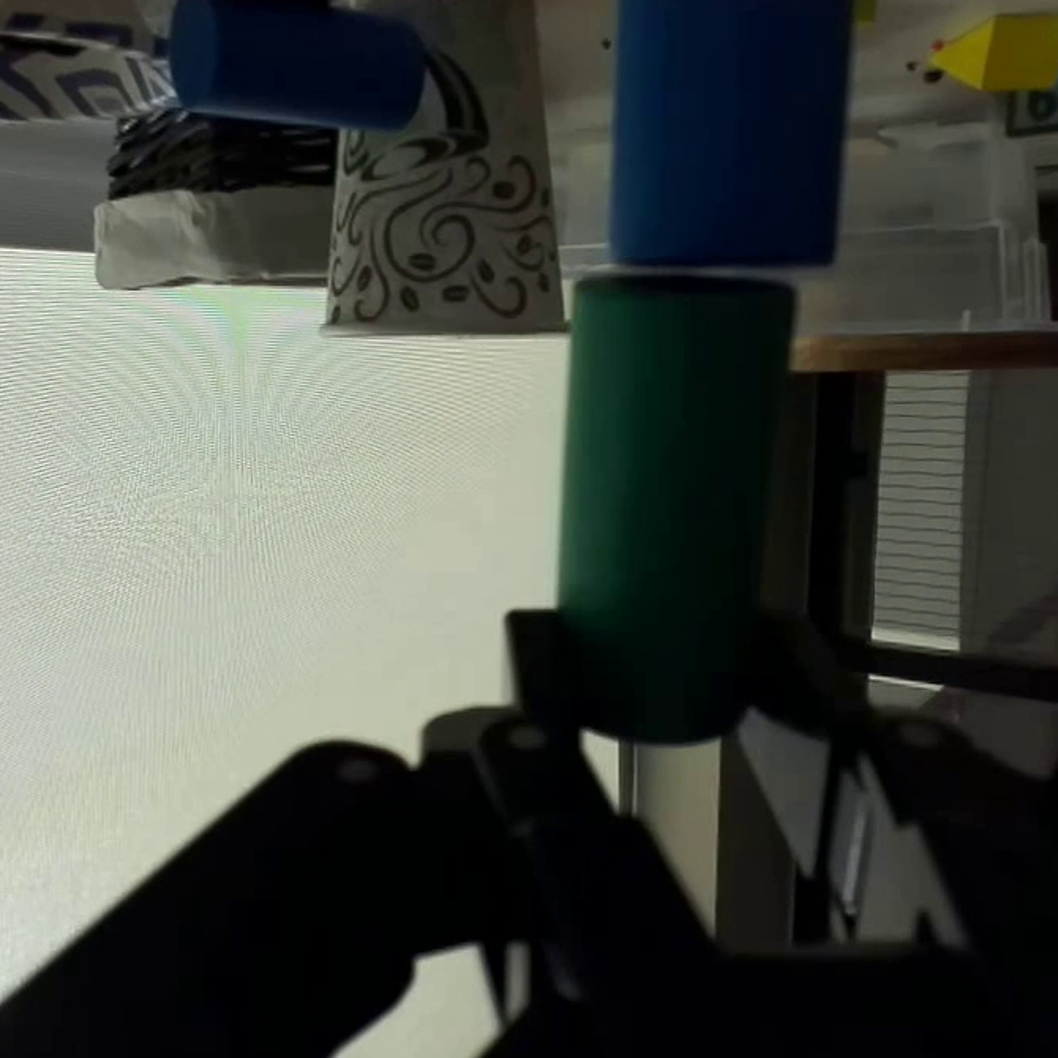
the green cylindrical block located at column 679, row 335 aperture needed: 2.5 cm
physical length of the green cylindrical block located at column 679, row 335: 5.8 cm
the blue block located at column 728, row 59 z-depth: 13.1 cm
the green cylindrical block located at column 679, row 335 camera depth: 13.7 cm
